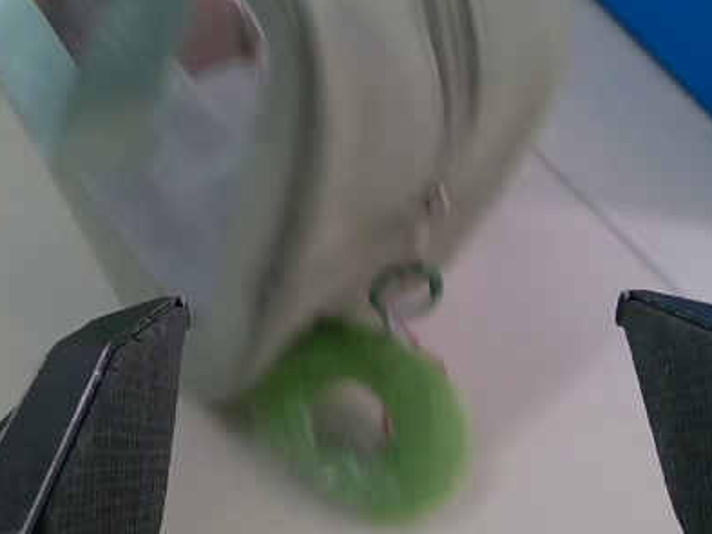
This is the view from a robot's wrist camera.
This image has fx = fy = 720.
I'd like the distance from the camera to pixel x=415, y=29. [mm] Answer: 148 mm.
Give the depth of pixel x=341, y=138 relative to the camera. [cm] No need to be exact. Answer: 14 cm.
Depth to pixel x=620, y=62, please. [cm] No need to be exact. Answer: 43 cm.
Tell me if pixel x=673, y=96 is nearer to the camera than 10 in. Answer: No.
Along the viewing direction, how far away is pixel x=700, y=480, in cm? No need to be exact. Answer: 8 cm.
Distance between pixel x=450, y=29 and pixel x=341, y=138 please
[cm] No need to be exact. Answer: 4 cm.
